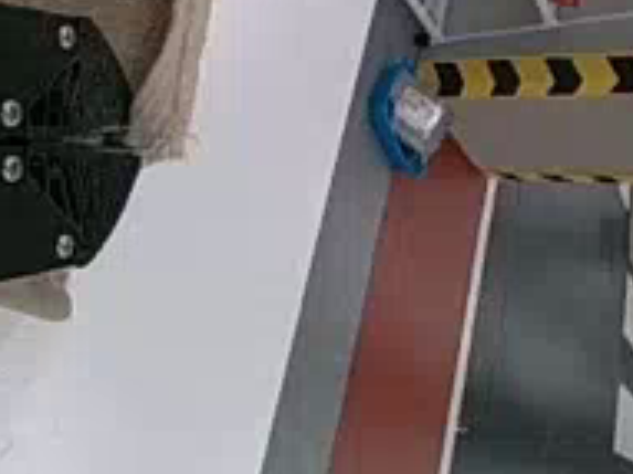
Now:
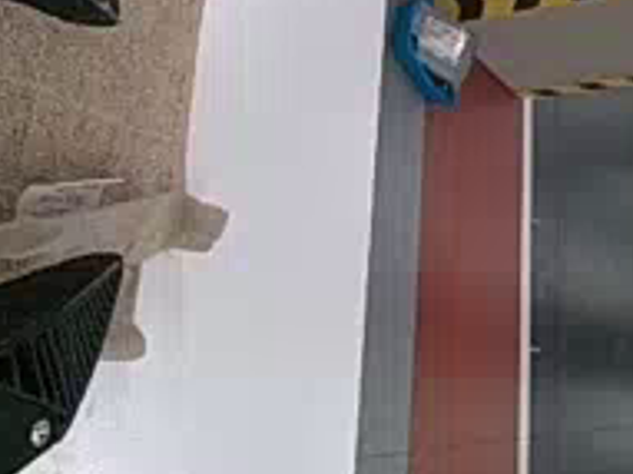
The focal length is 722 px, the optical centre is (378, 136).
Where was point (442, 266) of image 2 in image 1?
[382, 331]
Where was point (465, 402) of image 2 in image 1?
[383, 472]
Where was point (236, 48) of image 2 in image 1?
[211, 129]
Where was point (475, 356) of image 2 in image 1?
[401, 426]
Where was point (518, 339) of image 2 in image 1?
[447, 413]
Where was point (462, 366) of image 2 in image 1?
[386, 434]
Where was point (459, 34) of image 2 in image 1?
[435, 108]
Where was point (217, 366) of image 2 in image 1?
[142, 412]
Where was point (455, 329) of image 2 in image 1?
[385, 397]
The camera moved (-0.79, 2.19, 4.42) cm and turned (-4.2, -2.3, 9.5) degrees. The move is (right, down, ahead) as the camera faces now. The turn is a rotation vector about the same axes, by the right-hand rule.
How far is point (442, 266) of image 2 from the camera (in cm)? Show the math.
In image 1: (382, 331)
Lens distortion: small
Without the rotation = (382, 331) rotated by (4.2, 2.3, -9.5) degrees = (438, 270)
Shift in x = 438 - 442 = -4 px, too small to triangulate
Depth by eye: about 226.0 cm
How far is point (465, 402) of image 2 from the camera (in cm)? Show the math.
In image 1: (383, 472)
Lens distortion: small
Without the rotation = (383, 472) rotated by (4.2, 2.3, -9.5) degrees = (461, 403)
Shift in x = 461 - 465 = -4 px, too small to triangulate
Depth by eye: about 232.2 cm
